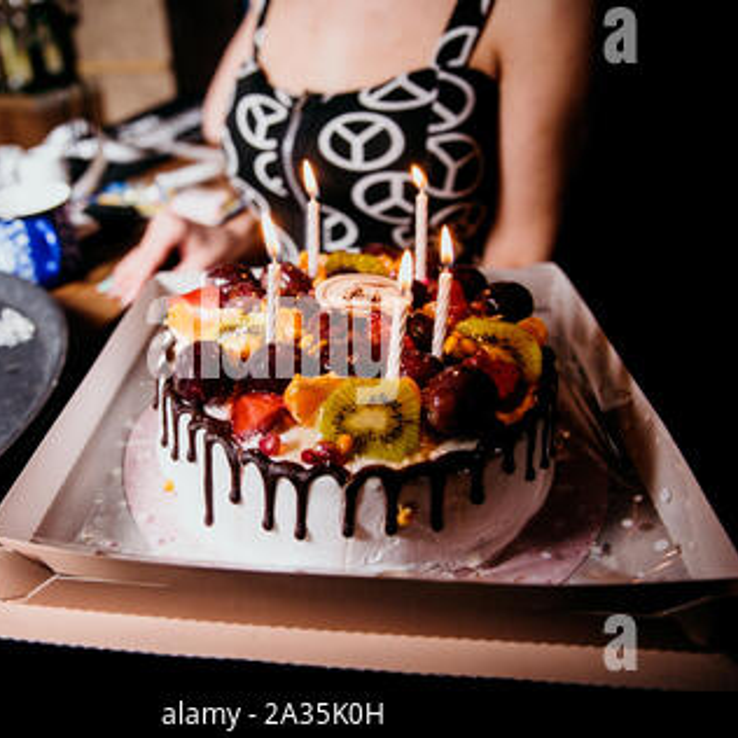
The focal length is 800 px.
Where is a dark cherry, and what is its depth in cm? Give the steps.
Location: (458, 402)
Edge pixels: (423, 412), (496, 393)
Size in pixels = √((496 − 423)² + (412 − 393)²) = 75 px
Actual size ≈ 3.6 cm
Depth = focal length × actual size / size in pixels = 800 × 3.6 / 75 = 38.4 cm
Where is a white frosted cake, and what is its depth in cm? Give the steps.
Location: (349, 421)
Edge pixels: (157, 435), (549, 412)
Size in pixels = √((549 − 157)² + (435 − 412)²) = 393 px
Actual size ≈ 20.4 cm
Depth = focal length × actual size / size in pixels = 800 × 20.4 / 393 = 41.5 cm
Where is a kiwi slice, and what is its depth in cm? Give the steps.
Location: (374, 416)
Edge pixels: (321, 409), (419, 423)
Size in pixels = √((419 − 321)² + (423 − 409)²) = 99 px
Actual size ≈ 4.8 cm
Depth = focal length × actual size / size in pixels = 800 × 4.8 / 99 = 38.8 cm
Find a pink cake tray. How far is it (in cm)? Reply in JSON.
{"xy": [374, 615], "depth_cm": 36.6}
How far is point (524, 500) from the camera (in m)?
0.439
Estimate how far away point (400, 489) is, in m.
0.393
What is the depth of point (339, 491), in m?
0.394
